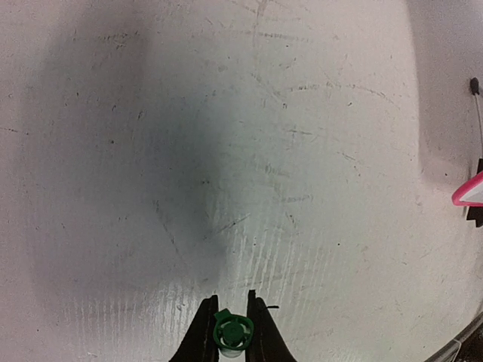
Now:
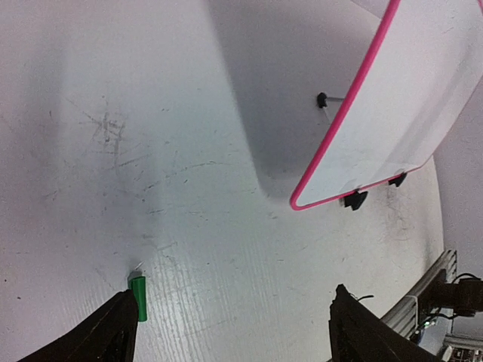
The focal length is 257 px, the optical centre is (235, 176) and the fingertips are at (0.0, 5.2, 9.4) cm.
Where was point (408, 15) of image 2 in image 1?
out of view
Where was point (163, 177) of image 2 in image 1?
[322, 83]
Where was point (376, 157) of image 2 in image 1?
out of view
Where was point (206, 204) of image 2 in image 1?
[364, 151]
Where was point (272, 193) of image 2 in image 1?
[425, 170]
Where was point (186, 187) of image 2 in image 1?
[348, 113]
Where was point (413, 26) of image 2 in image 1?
out of view
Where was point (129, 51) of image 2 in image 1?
out of view
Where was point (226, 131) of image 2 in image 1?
[401, 64]
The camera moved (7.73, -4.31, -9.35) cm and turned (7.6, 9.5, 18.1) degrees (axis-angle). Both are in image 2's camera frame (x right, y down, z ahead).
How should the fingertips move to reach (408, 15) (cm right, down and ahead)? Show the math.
In image 1: out of view, so can't triangulate
Estimated depth ≈ 12.9 cm
Right of the camera ≈ 12.3 cm
Down from the camera ≈ -11.4 cm
Offset = (right, down, depth) - fingertips = (12.3, -11.4, 12.9) - (0.0, 5.2, 9.4) = (12.3, -16.6, 3.5) cm
Would closing now pinch that exact spot? no
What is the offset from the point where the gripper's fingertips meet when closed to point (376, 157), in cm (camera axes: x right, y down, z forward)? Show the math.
In image 1: out of view, so can't triangulate
Estimated depth ≈ 27.4 cm
Right of the camera ≈ 16.9 cm
Down from the camera ≈ -2.3 cm
Offset = (right, down, depth) - fingertips = (16.9, -2.3, 27.4) - (0.0, 5.2, 9.4) = (16.9, -7.5, 18.0) cm
Would closing now pinch that exact spot? no
